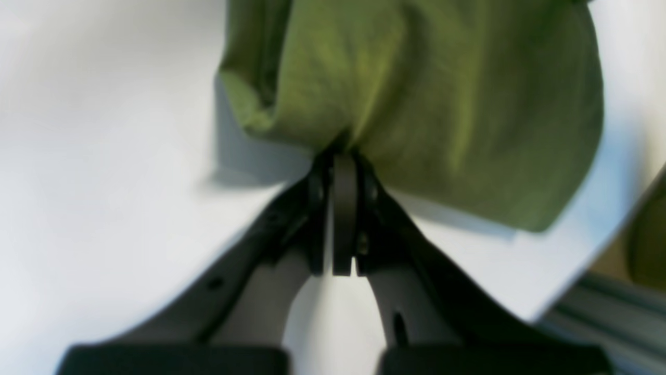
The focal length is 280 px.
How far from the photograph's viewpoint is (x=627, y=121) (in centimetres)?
16.8

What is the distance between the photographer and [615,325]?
178mm

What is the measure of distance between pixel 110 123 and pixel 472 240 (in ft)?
0.52

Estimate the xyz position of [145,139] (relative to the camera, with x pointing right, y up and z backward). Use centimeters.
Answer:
(-6.5, 1.7, -9.5)

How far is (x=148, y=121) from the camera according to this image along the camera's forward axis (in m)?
0.10

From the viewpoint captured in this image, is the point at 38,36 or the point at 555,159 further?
the point at 555,159

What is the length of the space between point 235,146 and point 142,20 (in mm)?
49

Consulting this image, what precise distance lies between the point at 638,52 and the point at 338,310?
0.749 feet

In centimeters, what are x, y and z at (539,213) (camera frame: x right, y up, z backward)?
(10.3, -1.2, -14.4)

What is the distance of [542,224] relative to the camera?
0.15 metres

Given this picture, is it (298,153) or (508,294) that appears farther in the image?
(508,294)

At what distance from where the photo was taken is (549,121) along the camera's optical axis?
145 mm

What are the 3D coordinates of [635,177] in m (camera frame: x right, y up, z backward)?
(0.188, 0.008, -0.176)

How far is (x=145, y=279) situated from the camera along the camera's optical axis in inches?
3.87

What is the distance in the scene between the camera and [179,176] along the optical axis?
0.324ft

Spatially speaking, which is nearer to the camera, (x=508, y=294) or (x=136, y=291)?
(x=136, y=291)

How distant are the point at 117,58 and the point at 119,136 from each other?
25 mm

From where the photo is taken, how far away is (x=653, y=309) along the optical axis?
0.17 meters

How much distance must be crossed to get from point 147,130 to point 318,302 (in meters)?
0.09

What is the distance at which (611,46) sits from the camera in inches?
6.20

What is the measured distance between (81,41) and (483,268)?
0.19m
